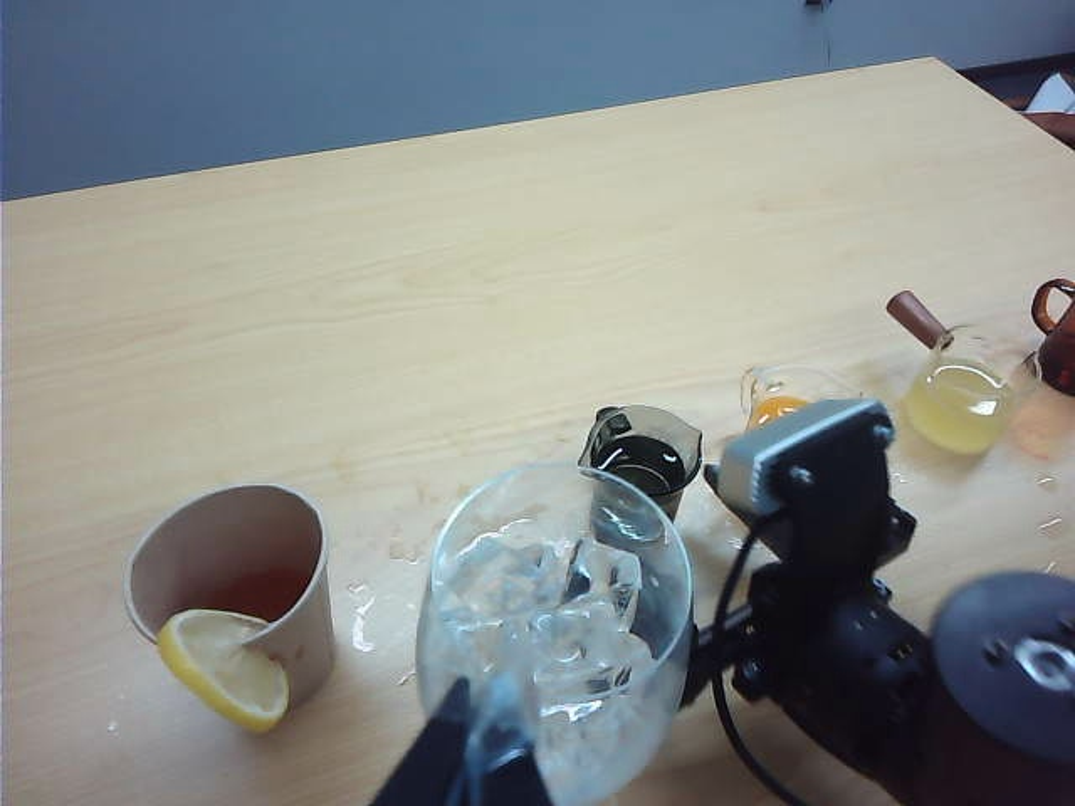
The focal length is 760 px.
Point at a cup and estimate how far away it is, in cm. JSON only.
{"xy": [244, 549], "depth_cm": 34.8}
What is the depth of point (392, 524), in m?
0.423
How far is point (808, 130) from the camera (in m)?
0.732
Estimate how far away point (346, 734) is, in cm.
35.0
